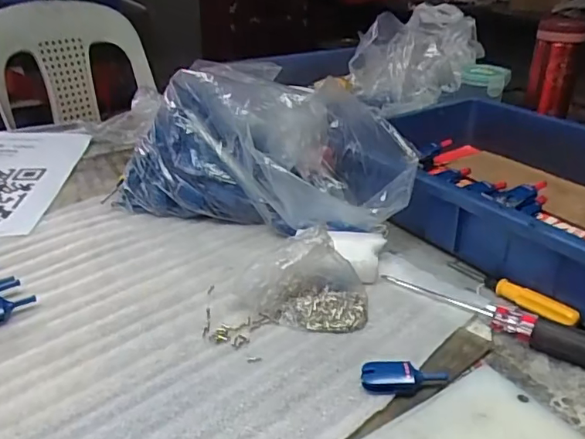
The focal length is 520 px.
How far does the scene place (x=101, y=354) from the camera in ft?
1.264

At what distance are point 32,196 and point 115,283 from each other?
225 mm

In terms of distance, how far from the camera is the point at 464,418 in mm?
331

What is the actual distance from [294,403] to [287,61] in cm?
78.1

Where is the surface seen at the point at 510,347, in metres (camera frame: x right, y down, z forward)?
(0.168, 0.099, 0.403)

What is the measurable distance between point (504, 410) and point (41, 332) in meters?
0.342

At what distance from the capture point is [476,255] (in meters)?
0.496

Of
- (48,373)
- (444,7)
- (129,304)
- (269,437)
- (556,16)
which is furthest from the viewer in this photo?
(556,16)

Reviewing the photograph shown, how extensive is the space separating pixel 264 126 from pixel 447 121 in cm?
32.3

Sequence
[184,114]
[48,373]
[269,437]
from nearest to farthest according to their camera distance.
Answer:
[269,437] < [48,373] < [184,114]

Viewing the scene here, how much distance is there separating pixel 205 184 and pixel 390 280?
21.9 centimetres

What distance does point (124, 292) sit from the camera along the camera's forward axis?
1.495 feet

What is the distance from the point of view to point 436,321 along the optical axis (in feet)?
1.376

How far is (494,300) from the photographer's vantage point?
1.481 feet

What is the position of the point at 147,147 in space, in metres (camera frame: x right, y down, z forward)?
(-0.164, -0.082, 0.591)

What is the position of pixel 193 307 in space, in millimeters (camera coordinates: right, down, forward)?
(-82, 73, 434)

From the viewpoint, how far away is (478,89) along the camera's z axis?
77.2 cm

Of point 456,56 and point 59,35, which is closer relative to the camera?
point 456,56

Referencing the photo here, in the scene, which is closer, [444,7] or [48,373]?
[48,373]

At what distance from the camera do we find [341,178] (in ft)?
1.948

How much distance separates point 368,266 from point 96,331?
9.02 inches

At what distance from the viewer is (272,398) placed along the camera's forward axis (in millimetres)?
351
